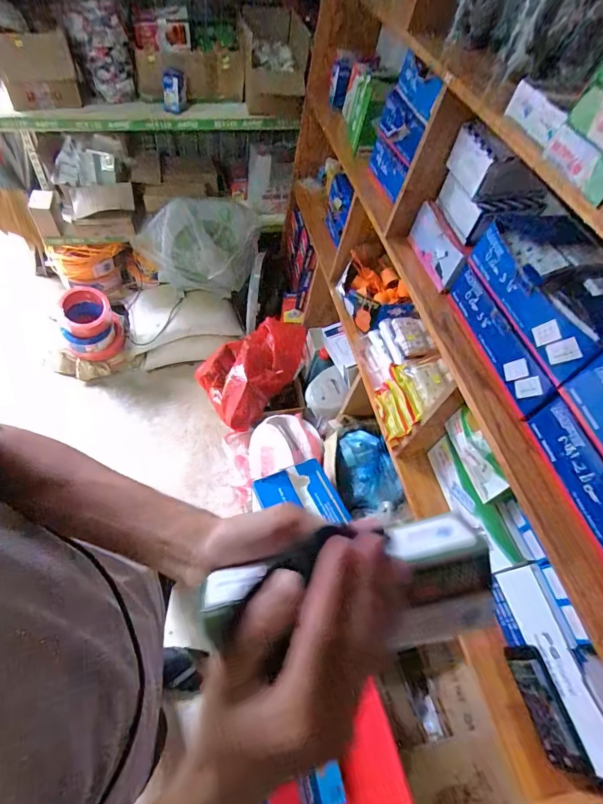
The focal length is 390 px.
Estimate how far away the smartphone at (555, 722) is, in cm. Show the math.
Opposite edges: (517, 645), (590, 783)
True size across the view ≈ 25.5 cm
Size in the image = √((590 - 517)² + (783 - 645)²) = 156 px
Depth = focal length · true size / size in the image = 390 · 25.5 / 156 = 63.8 cm
